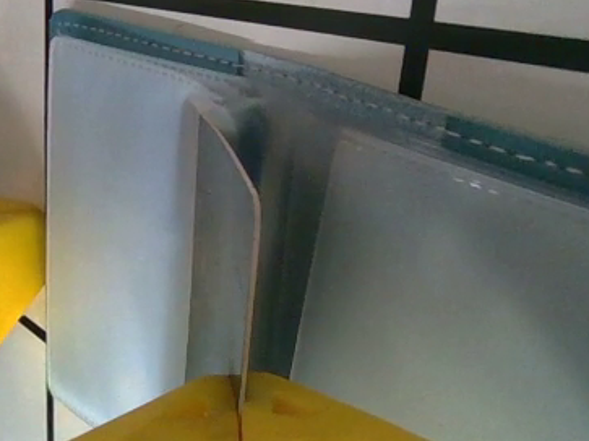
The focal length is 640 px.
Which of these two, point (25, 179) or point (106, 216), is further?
point (25, 179)

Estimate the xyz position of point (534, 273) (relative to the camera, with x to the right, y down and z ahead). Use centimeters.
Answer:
(3.1, 0.7, 8.8)

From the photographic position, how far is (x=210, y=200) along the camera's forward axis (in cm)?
11.8

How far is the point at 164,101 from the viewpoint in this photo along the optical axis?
4.73 inches

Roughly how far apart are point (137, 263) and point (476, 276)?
72 millimetres

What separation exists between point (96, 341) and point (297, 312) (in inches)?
2.45

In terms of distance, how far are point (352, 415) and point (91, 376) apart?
0.100 m

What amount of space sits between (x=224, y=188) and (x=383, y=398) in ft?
0.144

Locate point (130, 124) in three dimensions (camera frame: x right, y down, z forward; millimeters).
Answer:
(-33, -20, 128)

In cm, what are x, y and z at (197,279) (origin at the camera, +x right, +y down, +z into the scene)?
(-1.9, 1.1, 12.4)

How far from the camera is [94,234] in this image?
0.143 meters

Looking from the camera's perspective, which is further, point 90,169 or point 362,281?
point 90,169

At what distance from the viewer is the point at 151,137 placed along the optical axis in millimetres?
125

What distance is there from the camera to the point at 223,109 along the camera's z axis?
112 millimetres

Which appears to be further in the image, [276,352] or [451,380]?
[276,352]

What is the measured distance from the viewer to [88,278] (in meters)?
0.149

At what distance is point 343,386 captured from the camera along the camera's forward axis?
113mm

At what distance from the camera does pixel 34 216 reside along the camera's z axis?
160mm

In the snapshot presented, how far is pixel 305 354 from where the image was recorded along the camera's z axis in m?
0.117

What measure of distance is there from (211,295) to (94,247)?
38 mm

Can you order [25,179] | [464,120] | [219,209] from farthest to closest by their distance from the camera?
[25,179]
[219,209]
[464,120]

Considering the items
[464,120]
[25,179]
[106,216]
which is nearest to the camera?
[464,120]

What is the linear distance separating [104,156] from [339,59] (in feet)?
0.195
